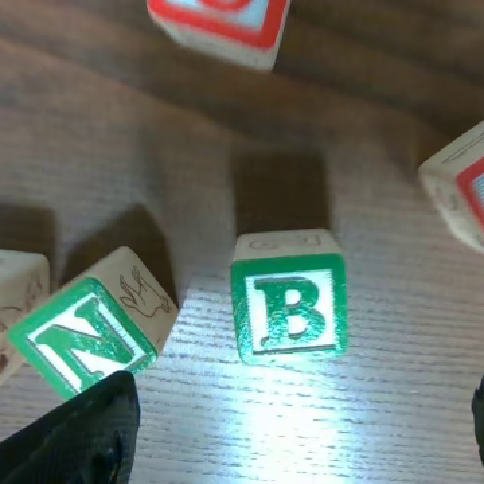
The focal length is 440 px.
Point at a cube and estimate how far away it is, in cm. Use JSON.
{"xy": [94, 334], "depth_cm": 11.4}
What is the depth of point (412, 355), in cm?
15.7
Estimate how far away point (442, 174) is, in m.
0.12
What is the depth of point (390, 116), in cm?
13.6
